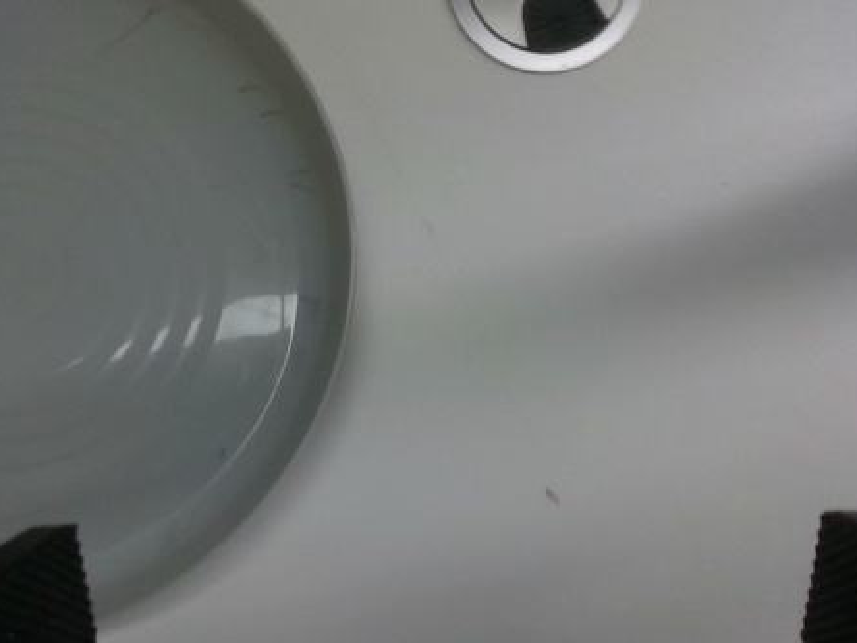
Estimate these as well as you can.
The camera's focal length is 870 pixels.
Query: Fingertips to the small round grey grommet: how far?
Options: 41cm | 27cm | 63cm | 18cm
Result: 18cm
